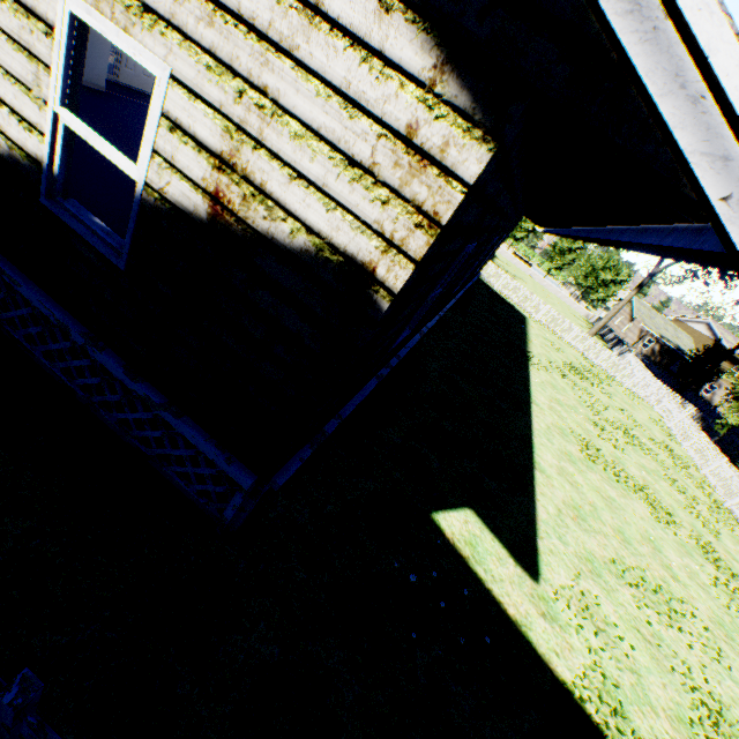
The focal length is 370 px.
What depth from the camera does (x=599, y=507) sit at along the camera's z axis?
9.51 meters

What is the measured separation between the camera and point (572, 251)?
4991 centimetres

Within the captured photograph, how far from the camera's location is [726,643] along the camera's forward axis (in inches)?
313

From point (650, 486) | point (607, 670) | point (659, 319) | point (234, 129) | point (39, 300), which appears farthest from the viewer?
point (659, 319)

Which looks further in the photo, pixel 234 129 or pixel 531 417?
pixel 531 417

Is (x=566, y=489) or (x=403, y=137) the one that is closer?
(x=403, y=137)

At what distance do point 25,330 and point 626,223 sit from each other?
20.3 ft

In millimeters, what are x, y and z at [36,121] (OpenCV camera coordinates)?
(-2721, -2023, 3018)

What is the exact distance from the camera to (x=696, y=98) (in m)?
1.25

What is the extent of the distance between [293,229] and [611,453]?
1470 centimetres

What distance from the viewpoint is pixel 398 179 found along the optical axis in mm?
2164

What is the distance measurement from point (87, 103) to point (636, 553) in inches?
639

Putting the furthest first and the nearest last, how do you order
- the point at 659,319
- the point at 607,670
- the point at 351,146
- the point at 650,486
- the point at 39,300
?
the point at 659,319, the point at 650,486, the point at 607,670, the point at 39,300, the point at 351,146

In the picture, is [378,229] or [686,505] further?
[686,505]

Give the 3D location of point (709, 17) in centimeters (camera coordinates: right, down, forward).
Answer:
(104, -107, 113)

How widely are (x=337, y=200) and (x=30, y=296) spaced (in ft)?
11.2

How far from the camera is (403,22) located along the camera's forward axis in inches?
75.1

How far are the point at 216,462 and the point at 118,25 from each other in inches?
131

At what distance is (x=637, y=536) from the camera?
373 inches

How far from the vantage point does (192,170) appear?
2.64 metres

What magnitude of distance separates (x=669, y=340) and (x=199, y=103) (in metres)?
64.2

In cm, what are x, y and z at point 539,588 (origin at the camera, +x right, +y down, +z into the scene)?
(280, 360, 608)

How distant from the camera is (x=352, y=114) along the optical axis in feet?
7.02
